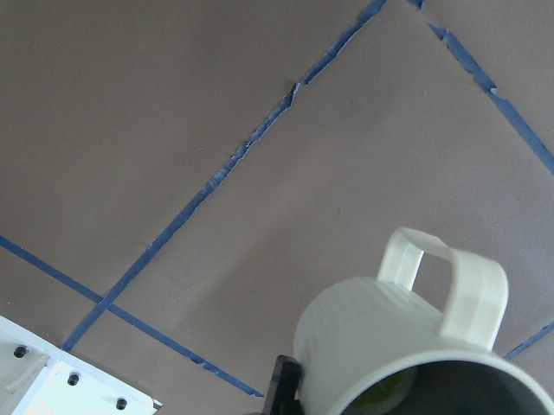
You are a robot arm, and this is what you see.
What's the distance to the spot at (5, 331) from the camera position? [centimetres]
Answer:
Around 40.3 centimeters
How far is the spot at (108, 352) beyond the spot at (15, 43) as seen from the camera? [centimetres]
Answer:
Around 12.5 centimeters
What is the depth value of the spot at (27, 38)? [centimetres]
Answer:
Around 30.6 centimeters
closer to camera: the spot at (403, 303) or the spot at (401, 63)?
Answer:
The spot at (403, 303)
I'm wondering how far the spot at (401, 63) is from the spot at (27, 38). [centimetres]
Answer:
Around 29.3 centimeters
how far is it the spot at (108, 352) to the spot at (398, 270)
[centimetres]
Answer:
Around 33.4 centimeters
